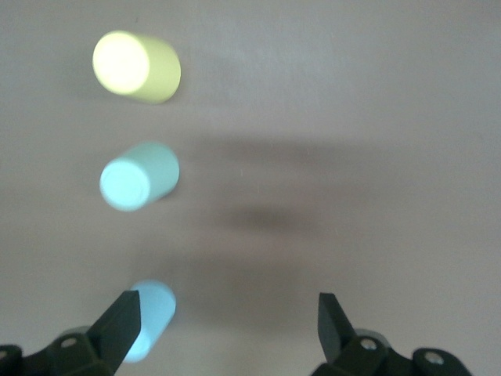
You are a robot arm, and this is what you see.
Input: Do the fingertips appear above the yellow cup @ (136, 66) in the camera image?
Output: no
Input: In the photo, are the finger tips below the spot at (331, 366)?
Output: no
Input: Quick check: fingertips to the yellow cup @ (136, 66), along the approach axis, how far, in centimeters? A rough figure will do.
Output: 15
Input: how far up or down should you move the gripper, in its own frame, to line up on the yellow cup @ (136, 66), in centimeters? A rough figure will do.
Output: up 16
